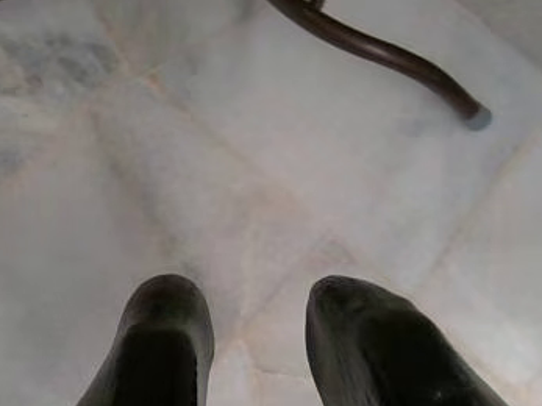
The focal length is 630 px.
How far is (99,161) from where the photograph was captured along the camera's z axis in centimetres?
70.0

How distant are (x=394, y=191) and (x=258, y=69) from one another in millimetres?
204

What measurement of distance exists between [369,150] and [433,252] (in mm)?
130

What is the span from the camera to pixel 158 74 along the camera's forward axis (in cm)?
72.7

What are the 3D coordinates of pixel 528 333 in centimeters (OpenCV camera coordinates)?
(26.7, 13.7, 68.7)

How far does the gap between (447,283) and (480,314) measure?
46 mm

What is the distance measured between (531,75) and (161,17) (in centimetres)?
42.1

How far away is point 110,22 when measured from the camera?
74.0cm

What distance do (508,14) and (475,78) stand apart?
89mm

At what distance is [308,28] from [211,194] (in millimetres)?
203

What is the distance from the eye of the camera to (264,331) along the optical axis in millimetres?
665

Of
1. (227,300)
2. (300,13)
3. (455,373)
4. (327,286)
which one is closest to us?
(455,373)

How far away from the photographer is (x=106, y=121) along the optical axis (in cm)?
71.2

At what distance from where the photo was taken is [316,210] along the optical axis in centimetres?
70.0

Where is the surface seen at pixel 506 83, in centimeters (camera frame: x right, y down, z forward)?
(25.8, -13.0, 74.9)

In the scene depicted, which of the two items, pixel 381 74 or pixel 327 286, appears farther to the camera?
pixel 381 74

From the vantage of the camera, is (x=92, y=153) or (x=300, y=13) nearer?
(x=300, y=13)

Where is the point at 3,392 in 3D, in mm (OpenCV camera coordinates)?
(-285, 202, 633)

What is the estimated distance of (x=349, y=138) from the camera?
2.366ft

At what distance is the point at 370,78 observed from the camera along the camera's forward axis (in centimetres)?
73.9

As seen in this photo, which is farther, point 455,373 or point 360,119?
point 360,119

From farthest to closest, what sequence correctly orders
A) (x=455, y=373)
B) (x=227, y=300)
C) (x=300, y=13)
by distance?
(x=227, y=300) > (x=300, y=13) > (x=455, y=373)

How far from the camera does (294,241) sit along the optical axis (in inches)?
27.21
